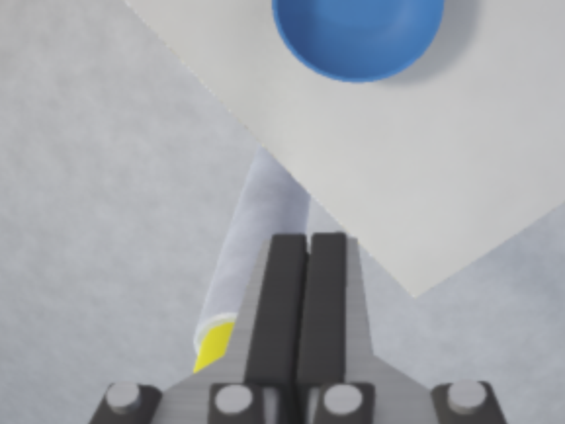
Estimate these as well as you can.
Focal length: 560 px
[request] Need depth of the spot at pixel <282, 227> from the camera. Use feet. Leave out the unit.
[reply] 2.0
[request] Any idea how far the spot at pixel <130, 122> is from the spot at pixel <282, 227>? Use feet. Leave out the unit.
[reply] 2.5
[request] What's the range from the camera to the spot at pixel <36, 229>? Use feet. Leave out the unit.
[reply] 4.7
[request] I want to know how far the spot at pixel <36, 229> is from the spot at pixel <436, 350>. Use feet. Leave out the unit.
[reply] 3.8
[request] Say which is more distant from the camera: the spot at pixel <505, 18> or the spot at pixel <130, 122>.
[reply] spot at pixel <130, 122>
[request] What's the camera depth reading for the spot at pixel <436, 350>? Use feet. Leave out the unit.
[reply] 5.0
